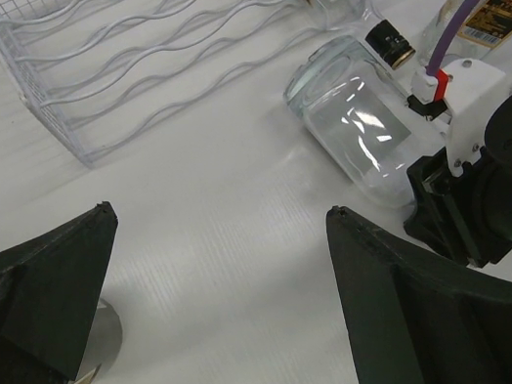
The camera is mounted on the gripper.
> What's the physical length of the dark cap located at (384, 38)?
It's about 0.049 m long.
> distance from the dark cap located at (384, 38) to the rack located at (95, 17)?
roughly 0.323 m
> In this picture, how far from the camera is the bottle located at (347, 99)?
0.383 m from the camera.
